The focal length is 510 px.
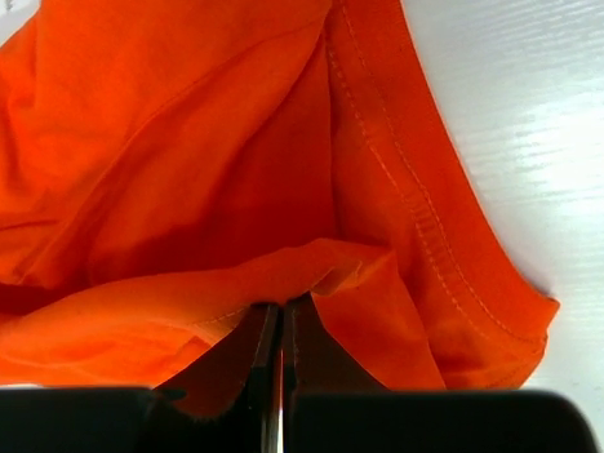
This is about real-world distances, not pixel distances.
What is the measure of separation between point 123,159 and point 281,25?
8.5 centimetres

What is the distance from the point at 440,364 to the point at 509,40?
135 millimetres

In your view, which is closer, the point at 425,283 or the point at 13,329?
the point at 425,283

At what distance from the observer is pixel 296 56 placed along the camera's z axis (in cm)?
17.0

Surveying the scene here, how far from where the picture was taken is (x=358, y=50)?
170mm

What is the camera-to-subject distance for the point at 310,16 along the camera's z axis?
0.164 metres

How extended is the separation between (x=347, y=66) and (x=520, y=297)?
0.369 feet

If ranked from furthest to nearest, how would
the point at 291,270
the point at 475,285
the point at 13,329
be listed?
the point at 13,329
the point at 475,285
the point at 291,270

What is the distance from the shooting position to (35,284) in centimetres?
24.3

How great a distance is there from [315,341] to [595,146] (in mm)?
135

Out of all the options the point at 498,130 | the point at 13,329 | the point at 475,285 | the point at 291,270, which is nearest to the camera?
the point at 291,270

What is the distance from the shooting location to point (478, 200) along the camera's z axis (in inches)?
7.72

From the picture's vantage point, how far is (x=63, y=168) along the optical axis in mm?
209

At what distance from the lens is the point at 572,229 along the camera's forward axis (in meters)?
0.195

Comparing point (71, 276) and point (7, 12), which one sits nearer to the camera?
point (7, 12)

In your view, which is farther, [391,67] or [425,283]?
[425,283]

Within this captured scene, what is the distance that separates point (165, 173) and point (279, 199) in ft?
0.153

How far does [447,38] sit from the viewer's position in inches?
6.55

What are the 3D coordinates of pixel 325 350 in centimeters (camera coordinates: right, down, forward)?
(0.4, 2.3, 9.4)

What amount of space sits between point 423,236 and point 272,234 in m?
0.060

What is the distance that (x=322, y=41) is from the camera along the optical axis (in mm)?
170

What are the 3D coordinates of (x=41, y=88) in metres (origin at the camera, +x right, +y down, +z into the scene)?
(-0.093, -0.049, 0.181)

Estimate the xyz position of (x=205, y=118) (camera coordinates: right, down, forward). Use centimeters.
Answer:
(-3.5, -4.0, 18.8)
